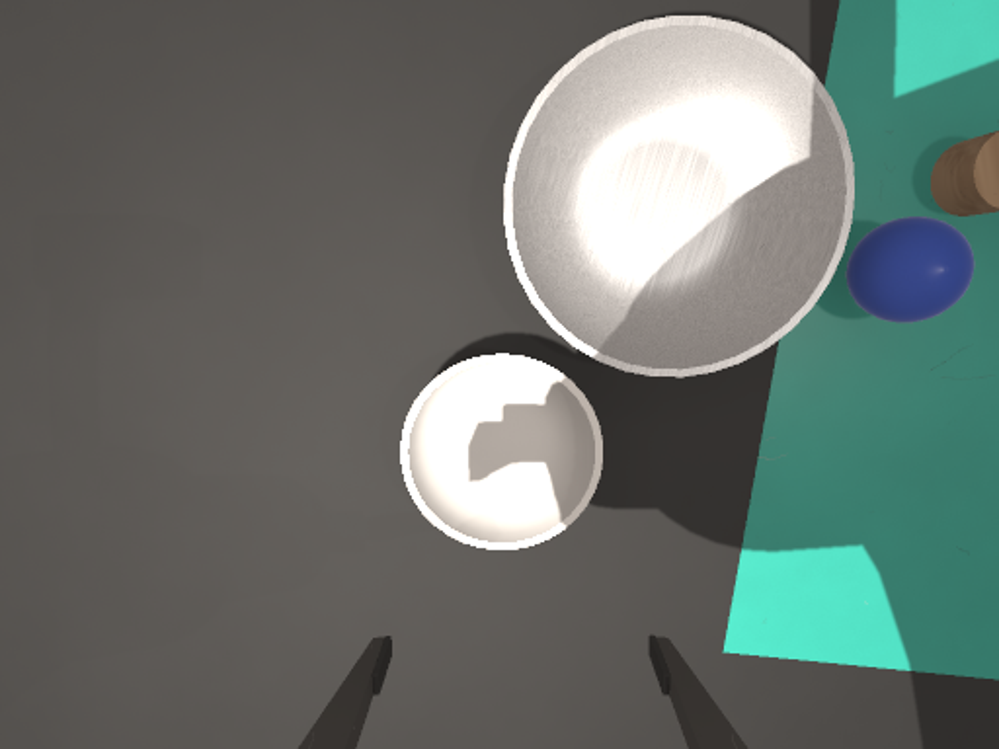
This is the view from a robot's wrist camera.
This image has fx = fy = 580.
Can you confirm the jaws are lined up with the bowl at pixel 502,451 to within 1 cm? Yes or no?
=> no
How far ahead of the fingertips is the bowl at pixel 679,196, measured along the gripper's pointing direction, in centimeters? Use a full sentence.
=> The gripper's remaining advance to be level with the bowl at pixel 679,196 is 10.6 cm.
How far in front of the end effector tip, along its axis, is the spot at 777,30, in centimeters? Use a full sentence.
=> The remaining forward travel before the fingers are even with the spot at 777,30 is 11.2 cm.
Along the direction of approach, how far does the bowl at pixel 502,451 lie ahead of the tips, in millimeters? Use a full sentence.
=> Measured along the approach axis, the fingertips are short of the bowl at pixel 502,451 by 103 mm.
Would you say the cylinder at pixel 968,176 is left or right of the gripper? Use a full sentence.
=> To grasp the cylinder at pixel 968,176, the jaws have to slide right.
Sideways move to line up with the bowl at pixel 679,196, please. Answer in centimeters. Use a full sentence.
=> Centering the tool tip on the bowl at pixel 679,196 calls for a sideways translation of 6.4 cm right.
